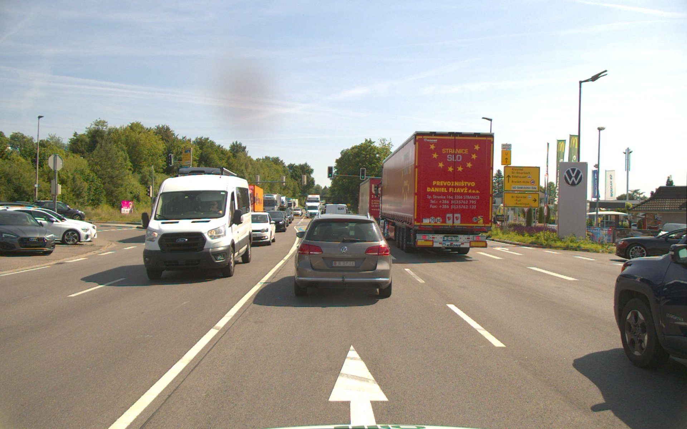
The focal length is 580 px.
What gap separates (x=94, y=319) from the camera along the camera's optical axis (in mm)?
8530

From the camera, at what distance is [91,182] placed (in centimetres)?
6158

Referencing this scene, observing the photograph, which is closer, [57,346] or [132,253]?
[57,346]

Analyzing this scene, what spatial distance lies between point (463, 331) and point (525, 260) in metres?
12.1

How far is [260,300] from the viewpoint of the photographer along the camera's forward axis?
32.2ft

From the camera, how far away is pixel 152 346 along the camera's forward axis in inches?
261

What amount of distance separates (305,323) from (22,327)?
3906 mm

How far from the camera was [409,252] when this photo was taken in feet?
69.8

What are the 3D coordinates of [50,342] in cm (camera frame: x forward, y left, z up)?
(696, 360, -151)

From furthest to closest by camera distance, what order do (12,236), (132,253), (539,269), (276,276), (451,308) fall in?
(132,253), (12,236), (539,269), (276,276), (451,308)

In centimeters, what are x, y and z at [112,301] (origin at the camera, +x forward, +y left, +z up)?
(1044, 428, -156)

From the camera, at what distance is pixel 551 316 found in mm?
8535

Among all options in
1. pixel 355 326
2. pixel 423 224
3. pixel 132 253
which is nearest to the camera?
pixel 355 326

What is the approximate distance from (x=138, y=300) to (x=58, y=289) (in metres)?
2.87

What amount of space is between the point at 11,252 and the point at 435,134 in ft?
48.6

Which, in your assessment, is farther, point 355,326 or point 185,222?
point 185,222

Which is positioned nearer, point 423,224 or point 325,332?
point 325,332

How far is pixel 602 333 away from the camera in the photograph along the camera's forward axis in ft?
24.0

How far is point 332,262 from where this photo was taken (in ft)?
31.0

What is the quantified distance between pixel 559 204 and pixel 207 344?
2540cm

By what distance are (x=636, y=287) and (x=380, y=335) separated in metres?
2.94

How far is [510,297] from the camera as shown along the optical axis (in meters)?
10.4

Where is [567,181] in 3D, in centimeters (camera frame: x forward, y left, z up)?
(2879, -1089, 139)
